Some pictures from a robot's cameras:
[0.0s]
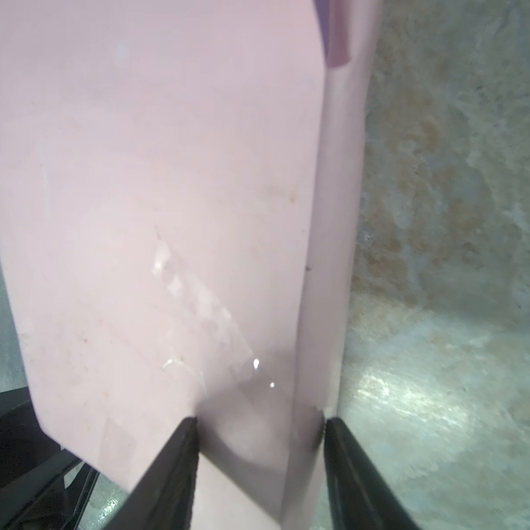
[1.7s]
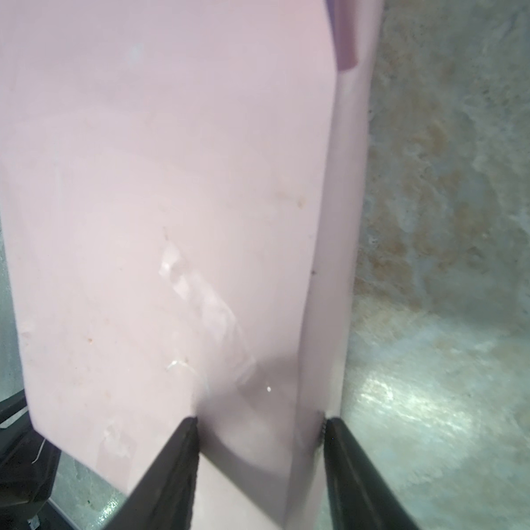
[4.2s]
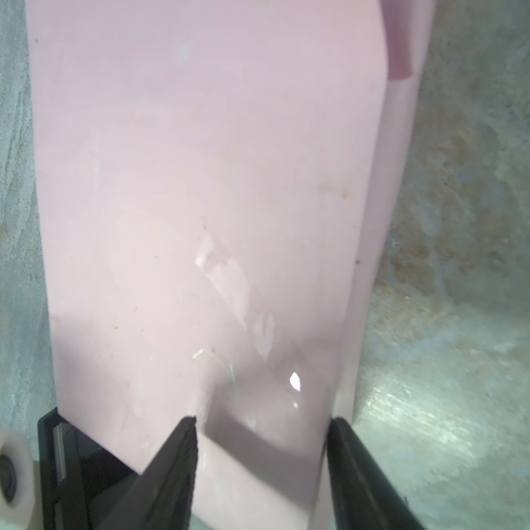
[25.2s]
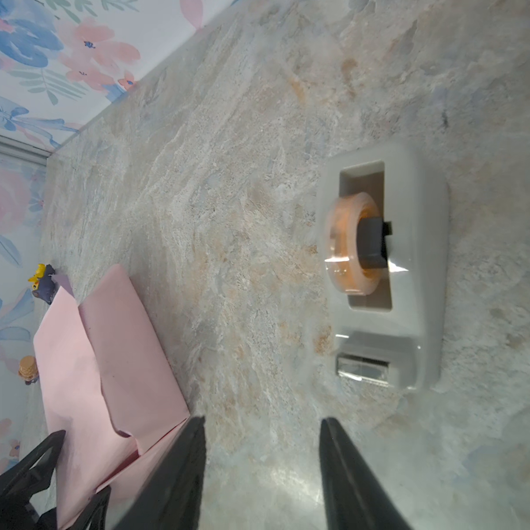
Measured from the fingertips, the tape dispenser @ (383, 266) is 91 millimeters away.
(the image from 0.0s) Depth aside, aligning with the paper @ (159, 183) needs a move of 24 millimeters to the left and 71 millimeters up.
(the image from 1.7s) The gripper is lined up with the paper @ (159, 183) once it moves 25 millimeters to the left and 70 millimeters up.
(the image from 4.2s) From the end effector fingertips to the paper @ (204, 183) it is 74 millimeters.
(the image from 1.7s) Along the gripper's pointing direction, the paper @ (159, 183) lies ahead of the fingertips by 16 millimeters.
